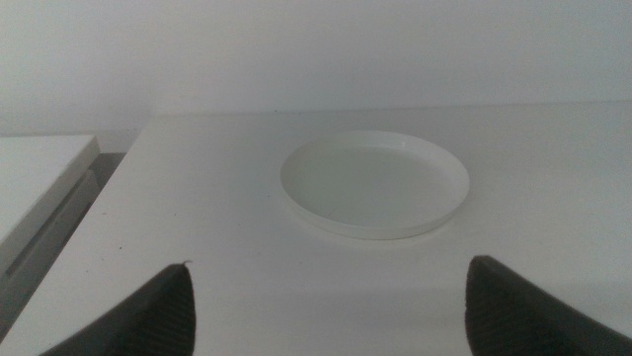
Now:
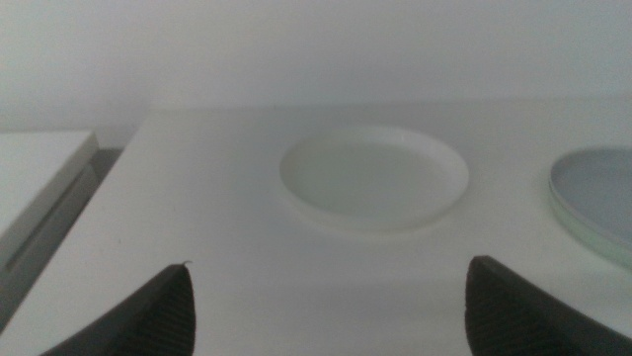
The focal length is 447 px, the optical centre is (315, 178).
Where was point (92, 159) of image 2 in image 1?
[93, 164]
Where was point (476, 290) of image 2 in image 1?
on the gripper
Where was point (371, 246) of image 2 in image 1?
[372, 253]
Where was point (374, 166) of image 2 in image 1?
[375, 172]
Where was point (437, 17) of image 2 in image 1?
[439, 23]
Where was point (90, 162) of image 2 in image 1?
[91, 167]
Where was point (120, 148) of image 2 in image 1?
[122, 153]
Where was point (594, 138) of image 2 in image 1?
[596, 145]
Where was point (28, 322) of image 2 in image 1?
[28, 329]
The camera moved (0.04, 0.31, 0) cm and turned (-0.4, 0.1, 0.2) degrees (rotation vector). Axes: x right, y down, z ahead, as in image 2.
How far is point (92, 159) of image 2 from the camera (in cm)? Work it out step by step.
Match in image 1: (93, 164)
Lens distortion: small
With the camera's turn undone = (93, 164) rotated by (0.4, -0.1, -0.2) degrees = (92, 162)
Disparity in y = 162 - 159 = 3 px, too small to triangulate
Depth ≈ 56.5 cm
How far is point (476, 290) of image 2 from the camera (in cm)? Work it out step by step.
Match in image 1: it moves with the camera, so can't triangulate
Depth ≈ 11.1 cm
